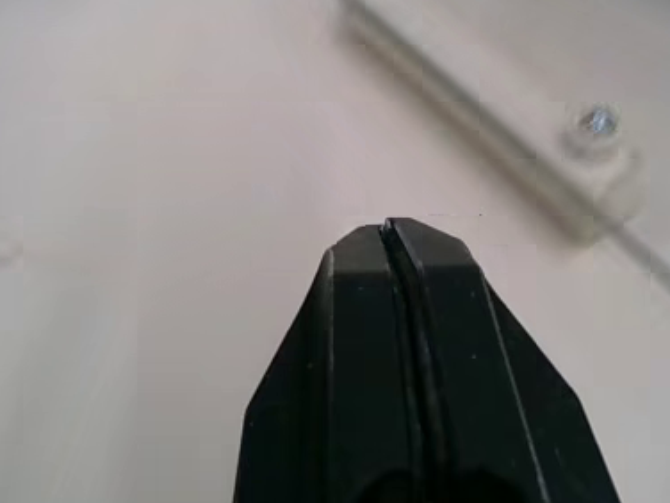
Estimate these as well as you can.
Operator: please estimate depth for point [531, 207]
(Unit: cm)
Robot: 17.9
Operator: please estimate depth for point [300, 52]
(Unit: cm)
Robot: 22.8
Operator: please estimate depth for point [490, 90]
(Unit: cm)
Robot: 19.9
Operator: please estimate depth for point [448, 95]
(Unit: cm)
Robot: 20.4
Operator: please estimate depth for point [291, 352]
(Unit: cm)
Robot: 7.4
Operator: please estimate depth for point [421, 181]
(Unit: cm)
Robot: 19.0
